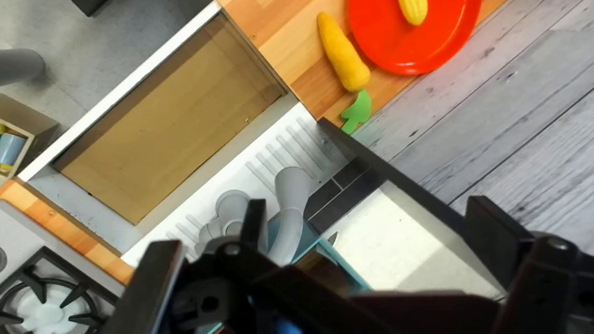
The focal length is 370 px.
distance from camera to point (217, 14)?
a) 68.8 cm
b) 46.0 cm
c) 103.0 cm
b)
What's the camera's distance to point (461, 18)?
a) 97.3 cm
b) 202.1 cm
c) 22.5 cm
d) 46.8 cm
d)
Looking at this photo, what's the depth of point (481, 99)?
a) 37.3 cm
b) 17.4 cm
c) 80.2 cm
a)
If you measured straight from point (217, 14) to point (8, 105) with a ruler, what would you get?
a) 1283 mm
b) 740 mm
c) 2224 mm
b)
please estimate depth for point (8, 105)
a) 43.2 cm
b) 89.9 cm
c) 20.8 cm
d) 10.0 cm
b)
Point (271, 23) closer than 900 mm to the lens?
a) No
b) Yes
b)
